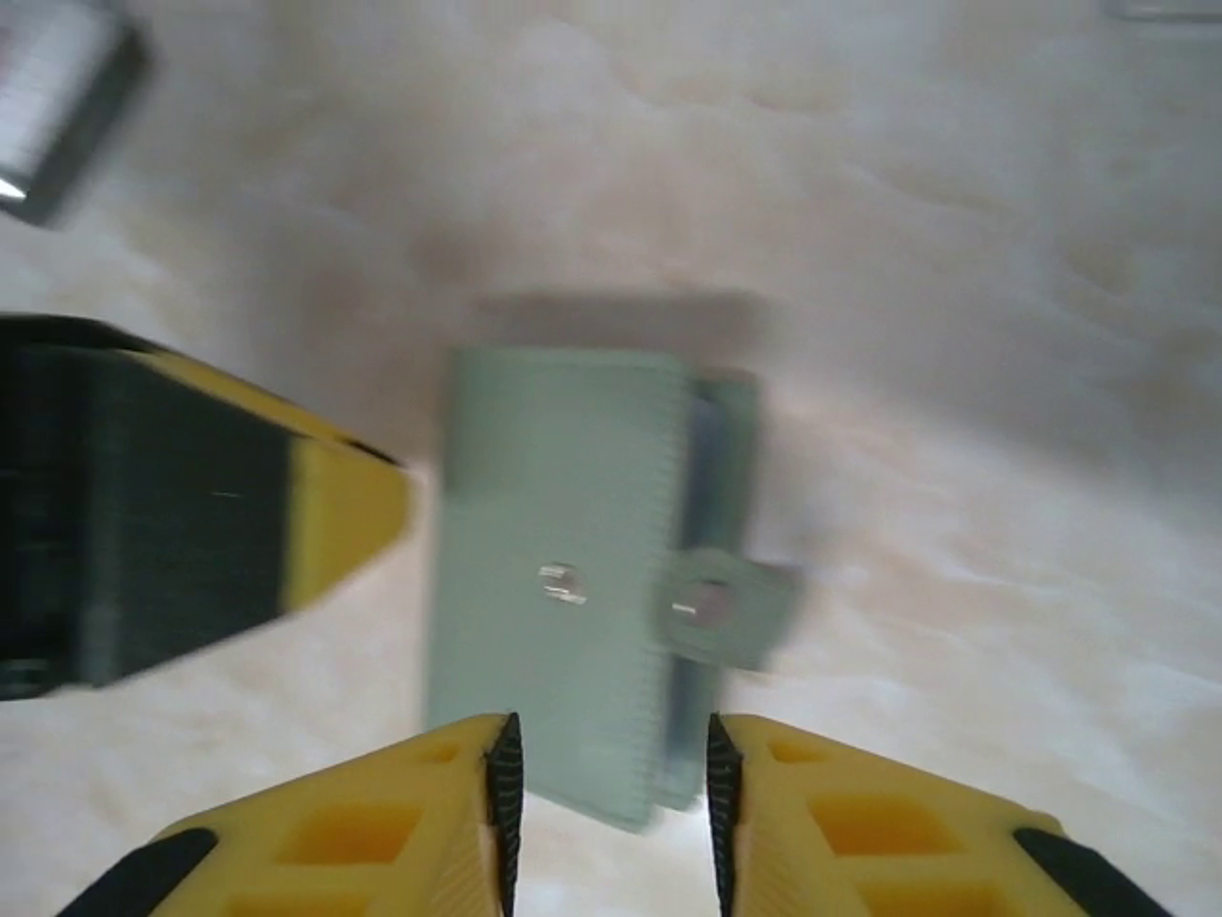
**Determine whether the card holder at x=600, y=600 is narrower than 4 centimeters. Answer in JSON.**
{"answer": false}

